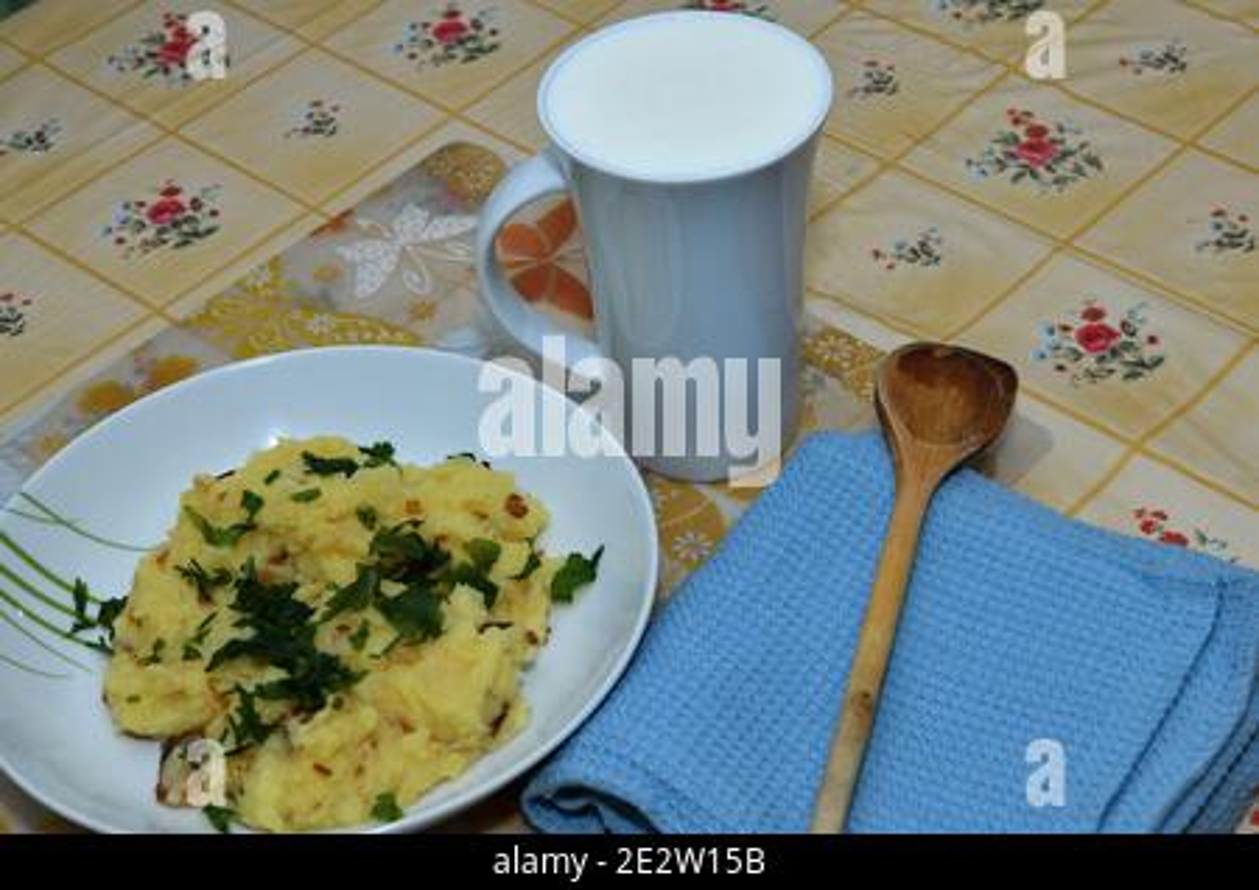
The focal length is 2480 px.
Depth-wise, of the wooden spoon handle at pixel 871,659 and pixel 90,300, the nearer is the wooden spoon handle at pixel 871,659.
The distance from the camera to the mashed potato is 0.781 m.
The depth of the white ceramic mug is 0.785 m.
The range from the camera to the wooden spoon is 0.825 m.
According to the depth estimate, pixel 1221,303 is 0.937 m from the camera.
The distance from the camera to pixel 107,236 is 1.022 m.
